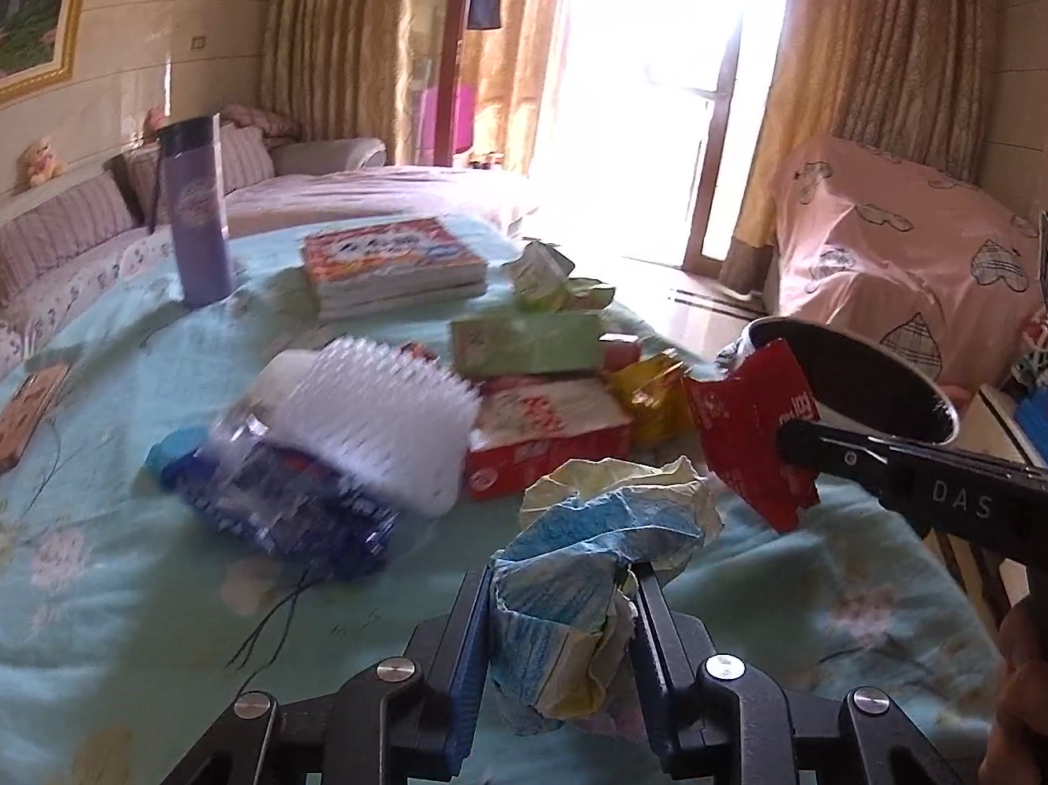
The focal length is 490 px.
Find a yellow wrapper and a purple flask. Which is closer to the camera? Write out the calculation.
Yellow wrapper: pixel (653, 392), depth: about 25.8 cm
Purple flask: pixel (195, 217), depth: about 33.2 cm
Compare the depths: 25.8 < 33.2
Answer: yellow wrapper
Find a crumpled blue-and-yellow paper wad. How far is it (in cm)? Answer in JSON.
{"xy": [593, 568], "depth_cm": 9.9}
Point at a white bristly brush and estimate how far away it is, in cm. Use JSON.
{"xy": [385, 416], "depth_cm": 18.4}
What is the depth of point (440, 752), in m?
0.061
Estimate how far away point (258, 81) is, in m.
1.816
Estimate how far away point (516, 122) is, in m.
3.034
